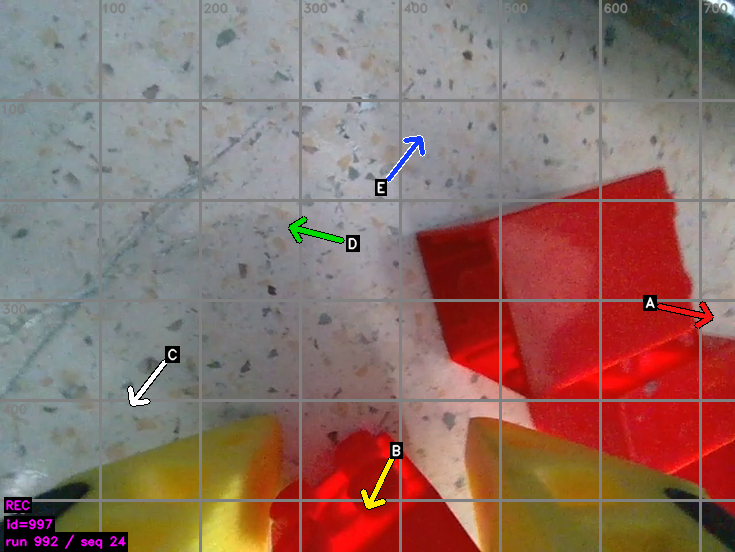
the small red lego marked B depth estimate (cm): 7.5
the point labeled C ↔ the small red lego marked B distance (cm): 5.0
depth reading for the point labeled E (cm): 10.2
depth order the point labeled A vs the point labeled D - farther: point labeled A
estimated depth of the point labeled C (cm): 8.8
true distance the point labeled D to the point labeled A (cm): 12.0
